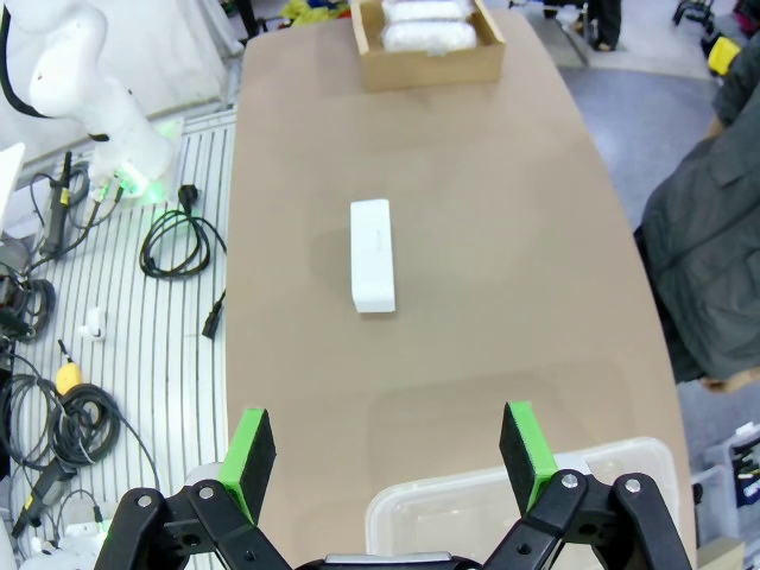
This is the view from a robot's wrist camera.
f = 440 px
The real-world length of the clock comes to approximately 14.0 cm.
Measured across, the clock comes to 4.8 cm.
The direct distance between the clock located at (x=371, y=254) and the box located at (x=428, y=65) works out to 37.4 cm.
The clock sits 50.4 cm from the camera.
